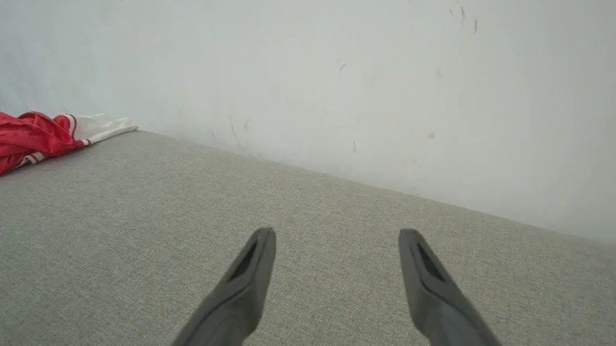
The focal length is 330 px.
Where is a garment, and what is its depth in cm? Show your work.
Location: (6, 142)
Endpoints: (14, 117), (29, 163)
Size in pixels = √((29 − 14)² + (163 − 117)²) = 48 px
Physical size ≈ 6.5 cm
Depth = focal length × physical size / size in pixels = 330 × 6.5 / 48 = 44.7 cm
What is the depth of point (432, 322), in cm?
8.1
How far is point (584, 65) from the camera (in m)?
0.369
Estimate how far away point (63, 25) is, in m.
0.704
